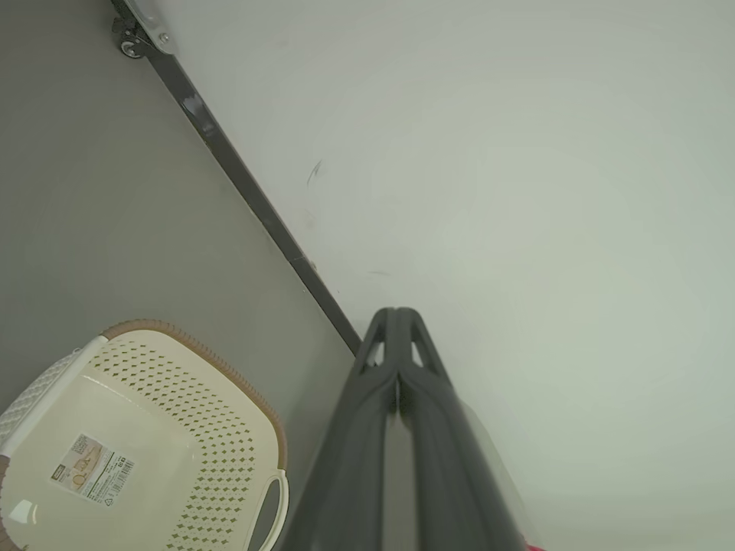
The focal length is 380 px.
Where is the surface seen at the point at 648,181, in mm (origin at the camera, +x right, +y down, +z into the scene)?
(536, -182, 661)

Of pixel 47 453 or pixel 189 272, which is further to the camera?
pixel 189 272

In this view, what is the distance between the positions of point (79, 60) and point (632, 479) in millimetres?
1795

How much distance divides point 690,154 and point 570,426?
0.830 m

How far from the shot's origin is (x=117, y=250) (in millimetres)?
584

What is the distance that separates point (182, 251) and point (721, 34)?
962mm

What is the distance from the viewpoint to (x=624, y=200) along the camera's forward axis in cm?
69.0

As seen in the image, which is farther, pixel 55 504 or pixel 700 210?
pixel 700 210

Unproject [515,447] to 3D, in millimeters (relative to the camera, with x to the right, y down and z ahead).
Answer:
(501, 586, 1186)

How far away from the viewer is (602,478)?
1176 mm

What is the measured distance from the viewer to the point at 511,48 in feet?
2.019

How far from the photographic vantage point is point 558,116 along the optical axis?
649mm

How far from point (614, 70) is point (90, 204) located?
2.796 ft

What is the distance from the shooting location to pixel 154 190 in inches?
26.48

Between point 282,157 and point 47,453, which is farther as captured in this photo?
point 282,157

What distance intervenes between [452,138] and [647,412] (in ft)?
3.121

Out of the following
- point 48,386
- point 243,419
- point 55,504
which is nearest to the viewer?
point 48,386

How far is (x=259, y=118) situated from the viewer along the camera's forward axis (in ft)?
2.550

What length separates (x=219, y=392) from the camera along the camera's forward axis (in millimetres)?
515

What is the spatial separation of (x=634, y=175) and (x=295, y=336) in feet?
2.596

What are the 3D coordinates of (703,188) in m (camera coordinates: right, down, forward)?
(0.640, -0.168, 0.639)

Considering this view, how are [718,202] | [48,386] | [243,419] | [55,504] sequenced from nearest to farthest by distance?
[48,386] < [55,504] < [243,419] < [718,202]

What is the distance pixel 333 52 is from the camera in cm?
68.2
